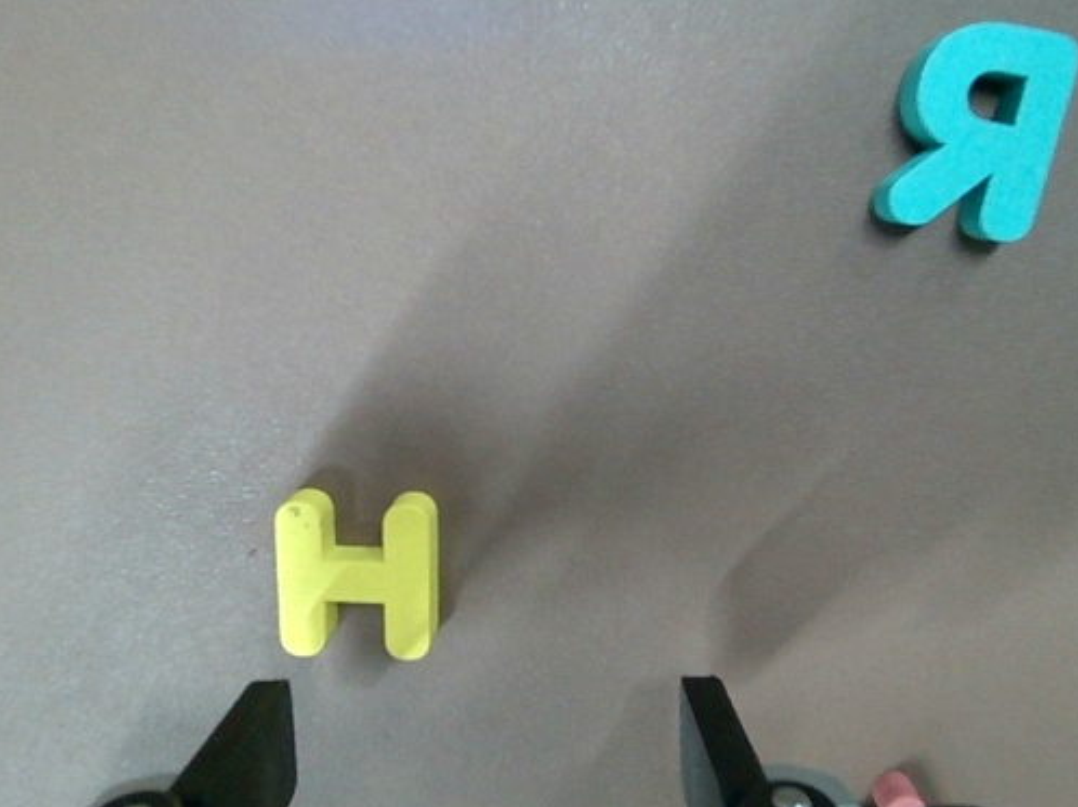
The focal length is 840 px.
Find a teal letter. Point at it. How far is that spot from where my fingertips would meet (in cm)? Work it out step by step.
Where the fingertips would meet: at (486, 704), depth ~ 16.4 cm
Teal letter: at (992, 163), depth ~ 14.0 cm
Ahead = object depth - fingertip depth = 14.0 - 16.4 = -2.4 cm
Right of the fingertips ~ 8.7 cm
Down from the fingertips ~ -10.0 cm
Total distance = sqrt(ahead**2 + right**2 + down**2) = sqrt((-2.4)**2 + 8.7**2 + (-10.0)**2) = 13.5 cm
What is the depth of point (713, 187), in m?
0.149
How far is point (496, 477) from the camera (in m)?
0.161
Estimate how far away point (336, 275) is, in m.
0.154
